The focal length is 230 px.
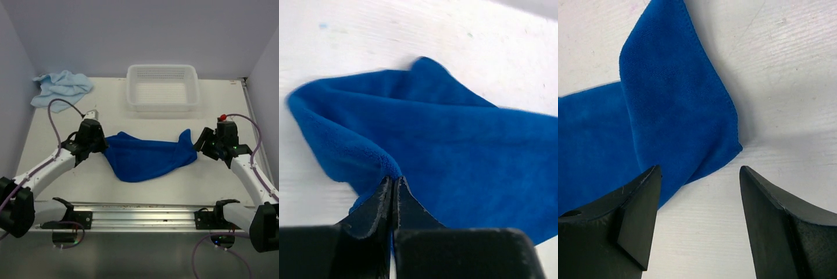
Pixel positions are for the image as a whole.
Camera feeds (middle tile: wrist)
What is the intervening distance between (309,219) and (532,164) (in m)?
0.279

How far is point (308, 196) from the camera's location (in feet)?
0.678

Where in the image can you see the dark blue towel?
[462,139]

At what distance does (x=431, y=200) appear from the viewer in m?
0.254

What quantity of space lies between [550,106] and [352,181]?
0.934ft

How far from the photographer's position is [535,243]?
32.1cm

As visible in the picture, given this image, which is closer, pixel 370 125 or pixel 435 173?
pixel 370 125

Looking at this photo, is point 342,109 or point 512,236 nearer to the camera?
point 512,236

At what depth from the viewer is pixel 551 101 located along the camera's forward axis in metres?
0.323

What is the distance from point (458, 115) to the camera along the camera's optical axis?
0.246m

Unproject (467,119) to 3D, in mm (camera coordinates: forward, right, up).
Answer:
(251, 54, 22)

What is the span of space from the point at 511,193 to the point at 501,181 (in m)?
0.025

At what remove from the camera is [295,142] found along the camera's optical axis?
0.653 ft

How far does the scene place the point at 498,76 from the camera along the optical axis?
0.929 feet

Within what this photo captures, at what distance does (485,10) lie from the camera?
268 millimetres

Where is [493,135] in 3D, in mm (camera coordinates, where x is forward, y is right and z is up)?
(270, 88, 5)

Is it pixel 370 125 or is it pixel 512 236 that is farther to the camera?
pixel 370 125

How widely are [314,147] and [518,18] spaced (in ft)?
0.934
